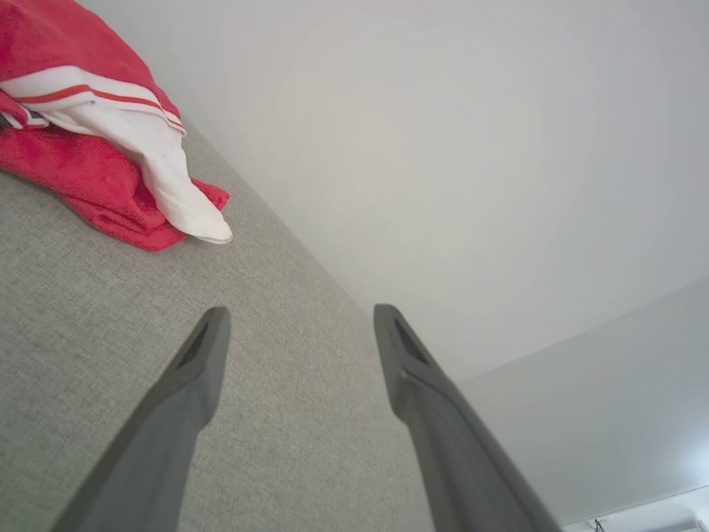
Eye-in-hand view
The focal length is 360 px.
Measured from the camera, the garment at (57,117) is 16.7cm away.
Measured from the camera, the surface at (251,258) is 30.7cm away.
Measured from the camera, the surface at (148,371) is 17.7cm away.
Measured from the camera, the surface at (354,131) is 50.3cm away.
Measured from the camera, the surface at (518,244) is 64.0cm away.
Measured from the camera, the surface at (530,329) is 76.6cm away.
